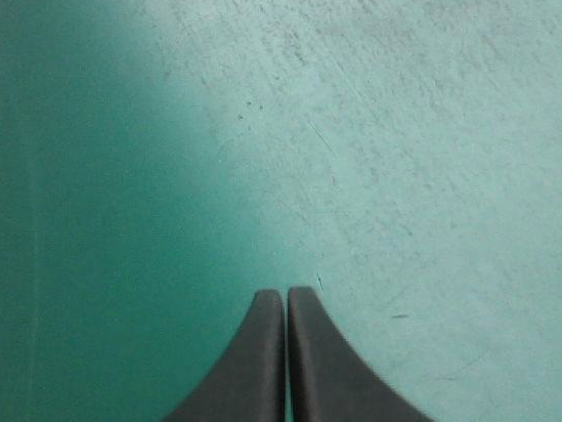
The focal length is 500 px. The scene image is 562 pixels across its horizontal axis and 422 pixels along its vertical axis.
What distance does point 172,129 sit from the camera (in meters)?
0.376

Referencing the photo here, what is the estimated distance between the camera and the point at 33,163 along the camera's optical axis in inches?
15.19

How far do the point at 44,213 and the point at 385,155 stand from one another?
0.800 feet

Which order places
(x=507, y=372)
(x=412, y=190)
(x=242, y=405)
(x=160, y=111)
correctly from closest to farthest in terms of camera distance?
(x=242, y=405), (x=507, y=372), (x=412, y=190), (x=160, y=111)

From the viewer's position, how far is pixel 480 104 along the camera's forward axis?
338mm

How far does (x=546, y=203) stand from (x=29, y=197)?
0.349 meters

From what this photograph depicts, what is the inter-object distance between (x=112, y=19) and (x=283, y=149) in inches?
8.24

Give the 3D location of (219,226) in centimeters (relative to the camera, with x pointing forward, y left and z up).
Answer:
(33.6, 4.1, -1.1)

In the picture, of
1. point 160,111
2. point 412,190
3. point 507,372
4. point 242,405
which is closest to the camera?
point 242,405

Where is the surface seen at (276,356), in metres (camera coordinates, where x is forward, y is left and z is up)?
(0.089, 0.001, -0.025)

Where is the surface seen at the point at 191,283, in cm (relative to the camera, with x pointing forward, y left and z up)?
(32.3, 5.7, -4.6)

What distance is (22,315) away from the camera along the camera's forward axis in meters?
0.335

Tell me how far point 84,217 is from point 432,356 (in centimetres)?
24.5

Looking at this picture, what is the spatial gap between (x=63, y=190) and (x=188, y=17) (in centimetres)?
17.5

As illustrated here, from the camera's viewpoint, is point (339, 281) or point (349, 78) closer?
point (339, 281)

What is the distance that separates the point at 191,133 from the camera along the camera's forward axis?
371 millimetres

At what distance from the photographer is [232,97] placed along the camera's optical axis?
37.8 cm

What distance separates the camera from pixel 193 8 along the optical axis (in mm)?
423

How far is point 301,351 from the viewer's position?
0.089 meters

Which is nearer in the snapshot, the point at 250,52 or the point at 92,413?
the point at 92,413

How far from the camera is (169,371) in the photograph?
0.303 m

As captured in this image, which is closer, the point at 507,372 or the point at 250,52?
the point at 507,372

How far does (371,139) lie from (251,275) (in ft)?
0.399
